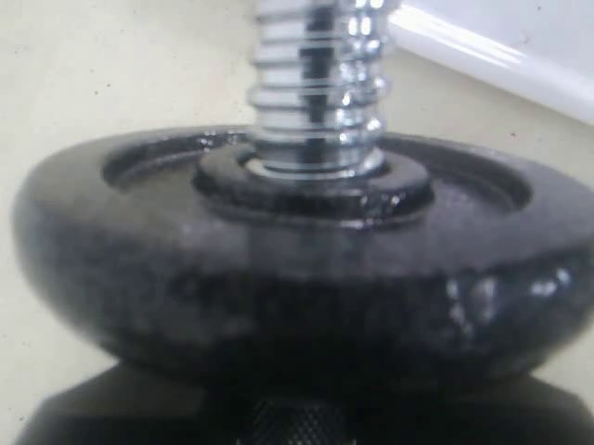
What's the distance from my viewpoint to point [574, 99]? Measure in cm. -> 17
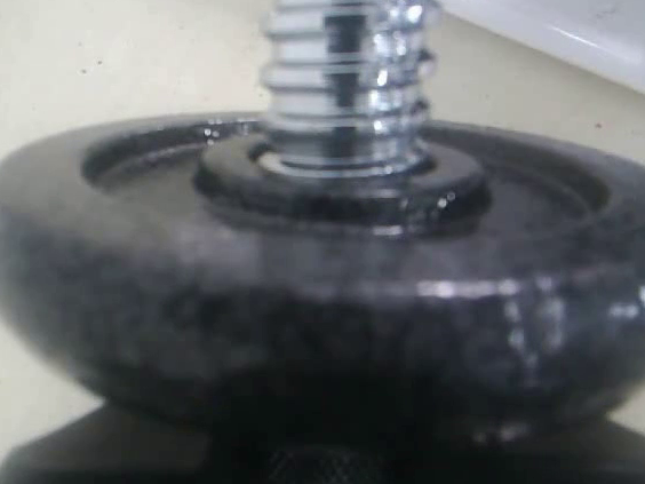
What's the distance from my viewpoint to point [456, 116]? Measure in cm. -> 18
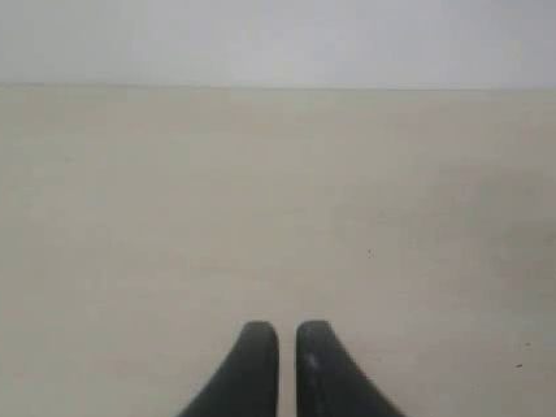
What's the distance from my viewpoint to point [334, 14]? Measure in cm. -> 63
